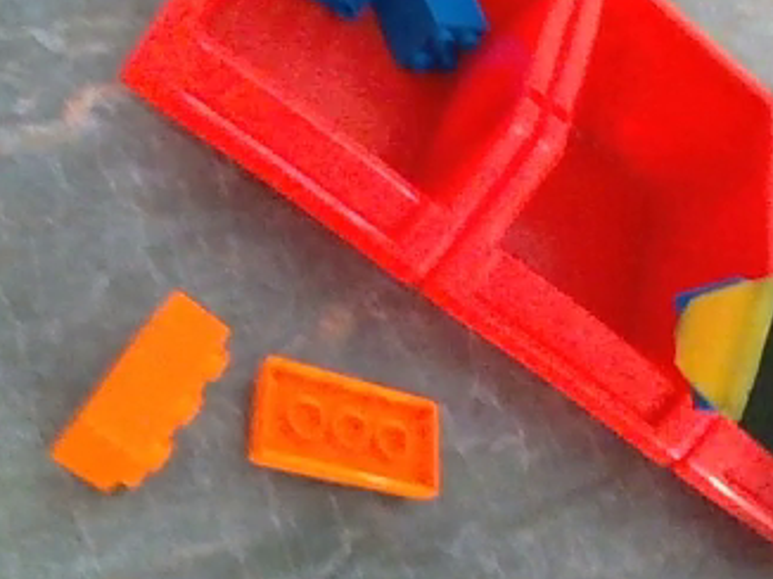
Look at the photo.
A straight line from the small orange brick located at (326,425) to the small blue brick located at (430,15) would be 184 millimetres long.
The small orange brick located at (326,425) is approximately 34 millimetres in width.
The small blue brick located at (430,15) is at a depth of 389 millimetres.
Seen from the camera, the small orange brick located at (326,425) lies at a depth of 291 millimetres.
